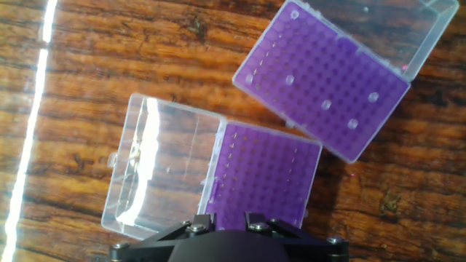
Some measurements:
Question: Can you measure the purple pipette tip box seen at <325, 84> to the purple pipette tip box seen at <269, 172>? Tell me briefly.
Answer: Roughly 8.5 cm in a straight line.

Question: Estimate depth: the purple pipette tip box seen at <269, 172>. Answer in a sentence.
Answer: I'd estimate 27.1 cm.

